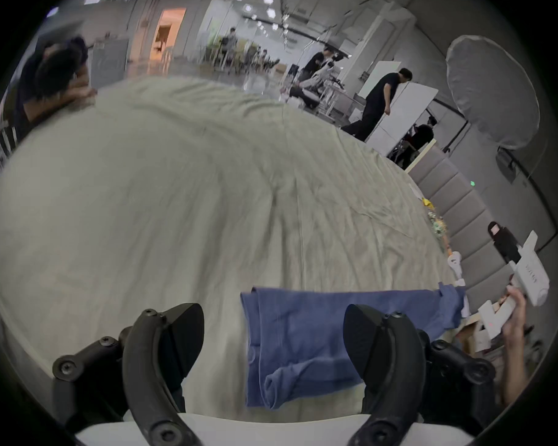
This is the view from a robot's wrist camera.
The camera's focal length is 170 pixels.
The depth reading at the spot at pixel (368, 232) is 34 cm.
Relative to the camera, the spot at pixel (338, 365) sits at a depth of 15 cm.
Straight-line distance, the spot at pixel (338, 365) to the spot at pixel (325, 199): 29 cm.
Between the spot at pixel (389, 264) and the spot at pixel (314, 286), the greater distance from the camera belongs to the spot at pixel (389, 264).
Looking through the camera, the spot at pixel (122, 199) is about 16 cm away.
